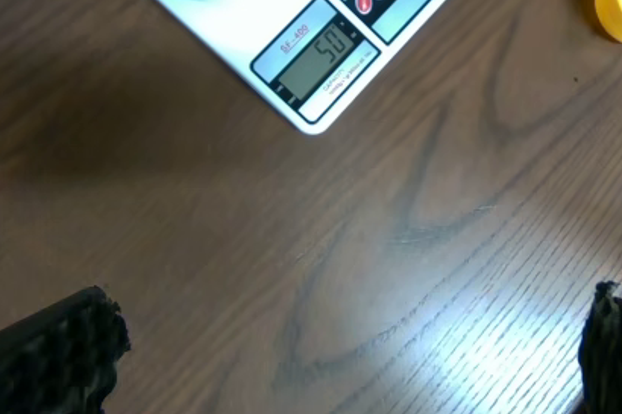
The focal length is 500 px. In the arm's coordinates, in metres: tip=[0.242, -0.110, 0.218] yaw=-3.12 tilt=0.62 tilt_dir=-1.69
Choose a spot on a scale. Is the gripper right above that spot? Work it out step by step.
Scale: pixel (308, 12)
Spot straight below the gripper: (320, 259)
Offset right in the image: about -0.012 m
Offset up in the image: about 0.155 m
Image right, in the arm's axes = (cos(yaw), sin(yaw)) = (cos(-3.12), sin(-3.12)) = (-1.000, -0.022)
Image up, in the arm's axes = (-sin(yaw), cos(yaw)) = (0.022, -1.000)
Move = offset right * image right + offset up * image up = -0.012 * (-1.000, -0.022) + 0.155 * (0.022, -1.000) = (0.015, -0.155) m
Goal = tip + move = (0.242, -0.110) + (0.015, -0.155) = (0.257, -0.265) m
Length of the move = sqrt(0.015^2 + (-0.155)^2) = 0.156 m
Lined up (within 0.02 m)? 0.156 >= 0.02, so no
